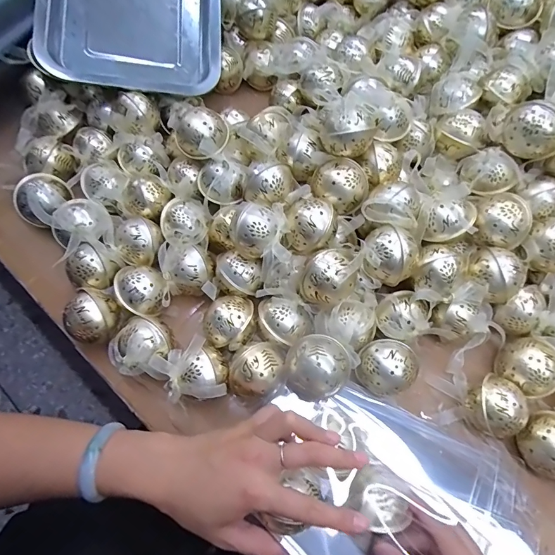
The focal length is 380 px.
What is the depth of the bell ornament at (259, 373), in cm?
37.5
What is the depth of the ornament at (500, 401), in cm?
36.9
